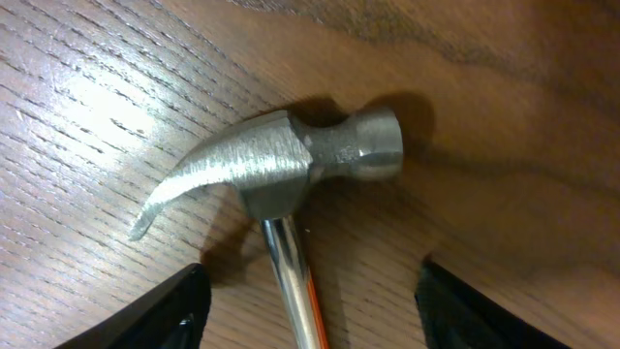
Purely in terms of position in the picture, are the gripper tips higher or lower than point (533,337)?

Higher.

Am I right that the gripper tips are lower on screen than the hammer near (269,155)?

Yes.

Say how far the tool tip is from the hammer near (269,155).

47 millimetres.

